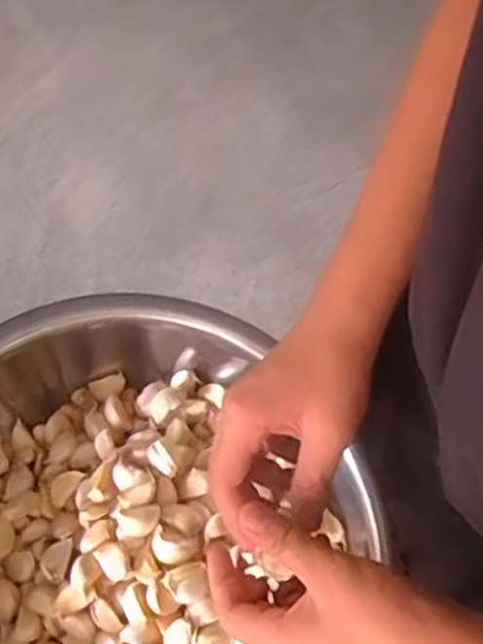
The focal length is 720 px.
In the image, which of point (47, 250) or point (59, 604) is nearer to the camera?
point (59, 604)

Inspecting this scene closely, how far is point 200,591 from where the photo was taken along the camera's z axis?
51.1 cm

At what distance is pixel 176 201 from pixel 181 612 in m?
1.156

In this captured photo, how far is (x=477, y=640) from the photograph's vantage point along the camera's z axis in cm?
36.4

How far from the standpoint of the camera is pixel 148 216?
154.2 centimetres

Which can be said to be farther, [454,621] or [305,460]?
[305,460]

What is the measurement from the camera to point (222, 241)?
154.7cm

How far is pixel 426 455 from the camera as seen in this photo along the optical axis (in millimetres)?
463

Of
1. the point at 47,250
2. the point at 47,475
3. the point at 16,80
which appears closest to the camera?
the point at 47,475

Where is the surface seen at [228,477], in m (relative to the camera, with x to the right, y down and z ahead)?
(-0.010, 0.094, 0.440)

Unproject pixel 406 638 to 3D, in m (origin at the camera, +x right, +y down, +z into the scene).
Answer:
(0.079, 0.156, 0.372)

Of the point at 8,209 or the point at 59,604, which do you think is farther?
the point at 8,209

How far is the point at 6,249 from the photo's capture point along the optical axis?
1430mm

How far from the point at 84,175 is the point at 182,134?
248 mm

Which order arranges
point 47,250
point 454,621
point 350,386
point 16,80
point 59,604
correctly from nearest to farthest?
point 454,621 < point 350,386 < point 59,604 < point 47,250 < point 16,80

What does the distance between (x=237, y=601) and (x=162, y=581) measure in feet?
0.254

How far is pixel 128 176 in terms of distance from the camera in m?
1.564

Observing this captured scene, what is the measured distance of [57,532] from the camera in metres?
0.551

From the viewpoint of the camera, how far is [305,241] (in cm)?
158.7

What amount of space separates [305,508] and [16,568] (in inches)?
9.59

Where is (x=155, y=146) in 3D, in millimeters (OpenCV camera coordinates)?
(-199, -397, 1605)

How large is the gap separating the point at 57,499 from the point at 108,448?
0.182 feet

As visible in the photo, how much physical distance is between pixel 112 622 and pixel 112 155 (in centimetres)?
123.9
